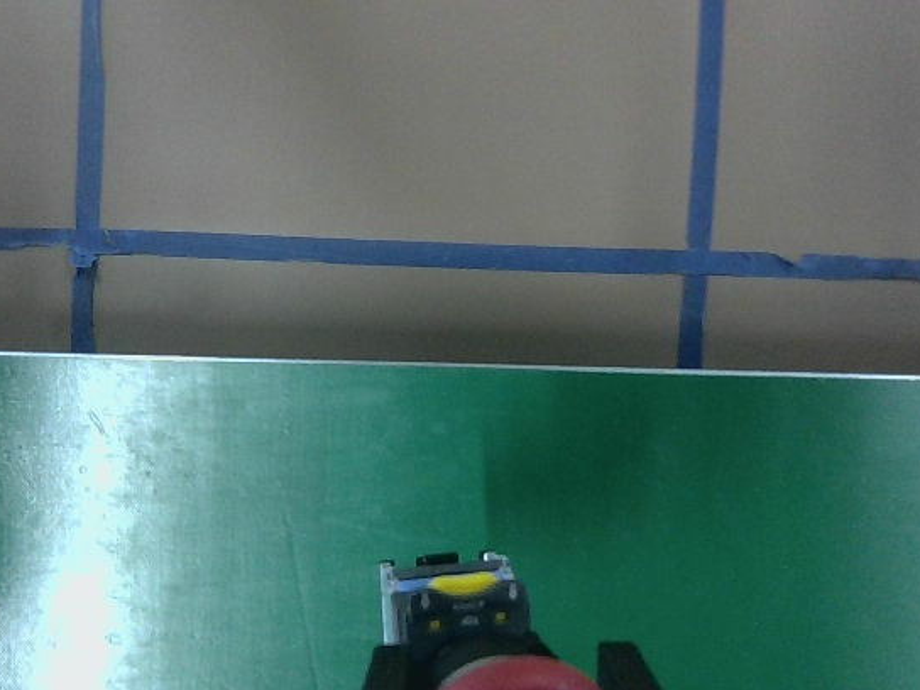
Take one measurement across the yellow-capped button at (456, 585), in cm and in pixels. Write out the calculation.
Physical span ≈ 1.5 cm
Opposite edges: (430, 588), (496, 582)
Span in the image = √((496 - 430)² + (588 - 582)²) = 66 px
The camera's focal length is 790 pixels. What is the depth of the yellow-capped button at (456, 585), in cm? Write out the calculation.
Depth = focal length × physical span / span in the image = 790 × 1.5 / 66 = 18.0 cm
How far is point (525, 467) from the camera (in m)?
0.251
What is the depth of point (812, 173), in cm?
31.3
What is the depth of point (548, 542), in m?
0.254
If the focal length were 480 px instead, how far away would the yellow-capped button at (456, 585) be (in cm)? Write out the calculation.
Depth = focal length × physical span / span in the image = 480 × 1.5 / 66 = 10.9 cm
